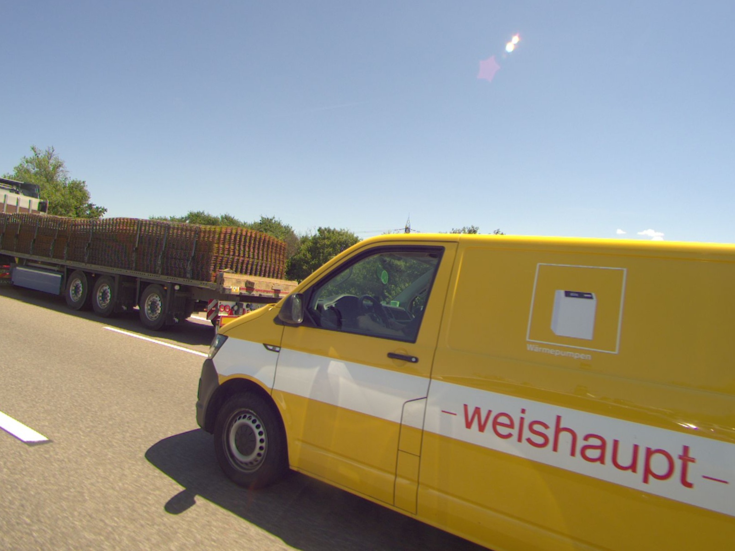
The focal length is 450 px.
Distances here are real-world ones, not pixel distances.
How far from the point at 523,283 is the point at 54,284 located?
1309 cm

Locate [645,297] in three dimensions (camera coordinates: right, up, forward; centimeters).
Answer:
(133, -10, 219)

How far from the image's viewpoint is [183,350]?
8.40 m

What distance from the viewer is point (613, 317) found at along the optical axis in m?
2.22

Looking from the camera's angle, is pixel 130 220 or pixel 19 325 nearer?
pixel 19 325

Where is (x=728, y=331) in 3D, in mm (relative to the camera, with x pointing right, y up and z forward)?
(1580, -235, 2002)

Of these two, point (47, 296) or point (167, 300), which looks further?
point (47, 296)

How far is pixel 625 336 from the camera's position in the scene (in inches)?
85.3

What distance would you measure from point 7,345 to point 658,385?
26.9 ft

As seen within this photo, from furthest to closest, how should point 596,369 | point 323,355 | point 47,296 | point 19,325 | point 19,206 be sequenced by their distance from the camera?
1. point 19,206
2. point 47,296
3. point 19,325
4. point 323,355
5. point 596,369

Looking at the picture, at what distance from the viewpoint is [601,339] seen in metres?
2.21

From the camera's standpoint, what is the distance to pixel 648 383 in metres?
2.06

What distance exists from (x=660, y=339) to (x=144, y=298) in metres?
10.6

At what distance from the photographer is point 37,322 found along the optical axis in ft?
30.4

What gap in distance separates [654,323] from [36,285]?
15.3 metres

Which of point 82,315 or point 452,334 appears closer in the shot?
point 452,334

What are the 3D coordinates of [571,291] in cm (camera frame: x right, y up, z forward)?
(104, -8, 232)

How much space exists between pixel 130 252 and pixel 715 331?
11495mm

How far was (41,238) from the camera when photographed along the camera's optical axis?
1318 centimetres

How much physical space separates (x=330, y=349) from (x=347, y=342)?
0.16 m

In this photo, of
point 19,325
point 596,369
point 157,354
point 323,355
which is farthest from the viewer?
point 19,325

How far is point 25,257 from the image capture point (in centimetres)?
1330

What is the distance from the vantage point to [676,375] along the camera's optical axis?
2.03 m
